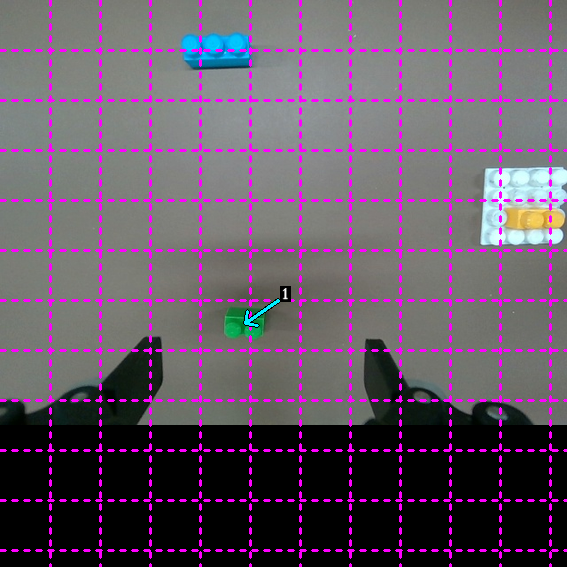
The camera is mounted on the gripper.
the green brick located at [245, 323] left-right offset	0.056 m left
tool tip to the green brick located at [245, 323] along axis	0.368 m
